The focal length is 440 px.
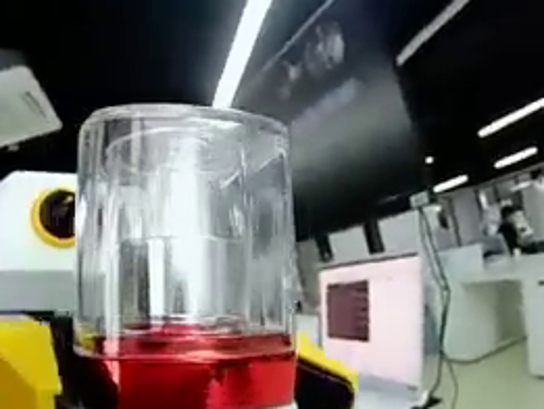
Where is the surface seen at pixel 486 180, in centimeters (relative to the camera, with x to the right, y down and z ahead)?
(285.8, -43.6, 540.1)

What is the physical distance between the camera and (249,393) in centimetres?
6.5

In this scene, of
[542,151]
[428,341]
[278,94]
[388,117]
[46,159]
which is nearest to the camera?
[388,117]

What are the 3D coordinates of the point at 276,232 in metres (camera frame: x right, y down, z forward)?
(0.001, 0.005, 0.079)

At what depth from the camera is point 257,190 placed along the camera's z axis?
7.8 cm

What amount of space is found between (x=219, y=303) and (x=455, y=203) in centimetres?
592.7

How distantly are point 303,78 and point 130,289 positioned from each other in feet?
2.38

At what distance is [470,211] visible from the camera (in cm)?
538.9

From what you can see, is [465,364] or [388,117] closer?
[388,117]

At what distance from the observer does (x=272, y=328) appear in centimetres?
7.2

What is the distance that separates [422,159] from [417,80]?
4.19m

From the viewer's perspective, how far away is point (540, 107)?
489.1cm

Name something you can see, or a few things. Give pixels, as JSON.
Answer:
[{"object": "transparent cylindrical cap", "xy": [186, 220]}]

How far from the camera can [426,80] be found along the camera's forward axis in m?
4.33

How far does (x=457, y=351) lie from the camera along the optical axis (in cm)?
347.2

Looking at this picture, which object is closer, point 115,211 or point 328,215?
point 115,211

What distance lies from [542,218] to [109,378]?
5.29m

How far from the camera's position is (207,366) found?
0.06 meters
